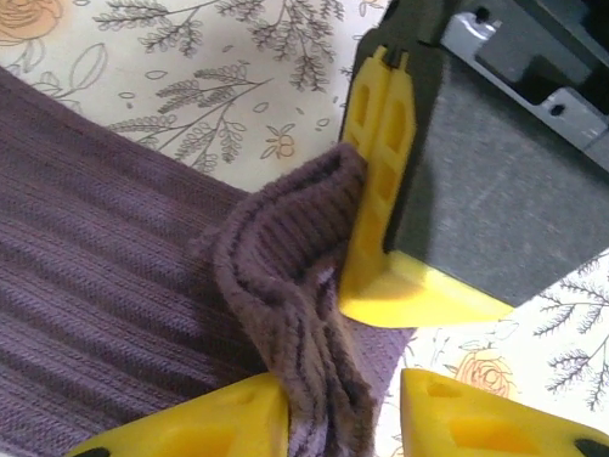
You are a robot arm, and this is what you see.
Could you estimate how far the spot at pixel <587, 382> is from the camera?
Answer: ~0.167 metres
Give me the difference in range between the spot at pixel <118, 354> and the spot at pixel <406, 446>, the first being farther.
Answer: ~0.043 metres
Farther one, the spot at pixel <255, 395> or the spot at pixel <546, 349>?
Answer: The spot at pixel <546, 349>
Could you check if the spot at pixel <235, 223> is closer to the camera than 0.2 metres? Return a boolean.
Answer: True
Please report the distance between the lens and the spot at pixel <17, 103>.
Answer: ~0.146 metres
Please compute the straight-line distance between the spot at pixel <17, 103> and the spot at pixel <587, 382>.
Answer: ~0.213 metres
how far is it the spot at pixel <118, 354> to the spot at pixel <406, 446>
Answer: ~0.080 metres
